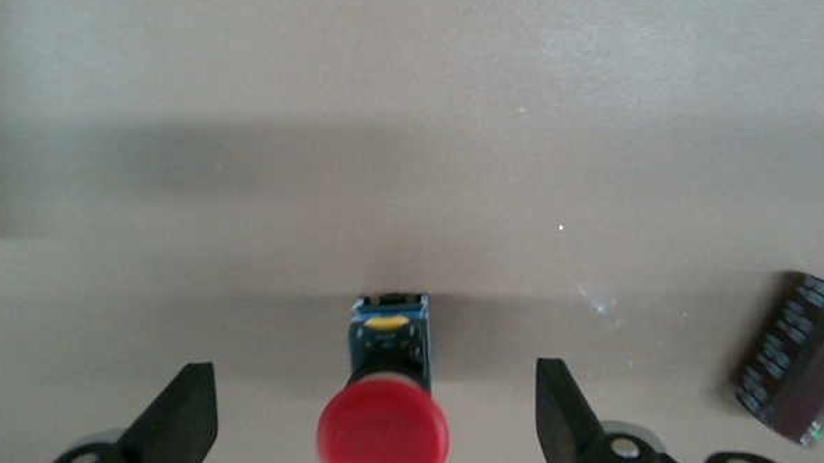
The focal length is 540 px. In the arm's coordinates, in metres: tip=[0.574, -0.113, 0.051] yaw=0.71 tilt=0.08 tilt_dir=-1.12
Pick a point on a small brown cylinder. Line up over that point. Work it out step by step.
Small brown cylinder: pixel (799, 361)
Going straight down, the gripper lands at: (386, 321)
Gap right in the picture ~ 0.161 m
Gap up in the picture ~ -0.025 m
Picture right, in the arm's axes = (cos(yaw), sin(yaw)) = (cos(0.71), sin(0.71)) = (0.758, 0.652)
Picture up, in the arm's axes = (-sin(yaw), cos(yaw)) = (-0.652, 0.758)
Move = gap right * picture right + gap up * picture up = 0.161 * (0.758, 0.652) + (-0.025) * (-0.652, 0.758) = (0.138, 0.086) m
Target = tip + move = (0.574, -0.113) + (0.138, 0.086) = (0.712, -0.027) m
Length of the move = sqrt(0.138**2 + 0.086**2) = 0.163 m
Already lined up (within 0.02 m)? 0.163 >= 0.02, so no
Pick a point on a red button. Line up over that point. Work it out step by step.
Red button: pixel (382, 437)
Going straight down, the gripper lands at: (386, 321)
Gap right in the picture ~ 0.001 m
Gap up in the picture ~ -0.018 m
Picture right, in the arm's axes = (cos(yaw), sin(yaw)) = (cos(0.71), sin(0.71)) = (0.758, 0.652)
Picture up, in the arm's axes = (-sin(yaw), cos(yaw)) = (-0.652, 0.758)
Move = gap right * picture right + gap up * picture up = 0.001 * (0.758, 0.652) + (-0.018) * (-0.652, 0.758) = (0.012, -0.013) m
Target = tip + move = (0.574, -0.113) + (0.012, -0.013) = (0.586, -0.126) m
Length of the move = sqrt(0.012**2 + (-0.013)**2) = 0.018 m
Already lined up (within 0.02 m)? 0.018 < 0.02, so yes
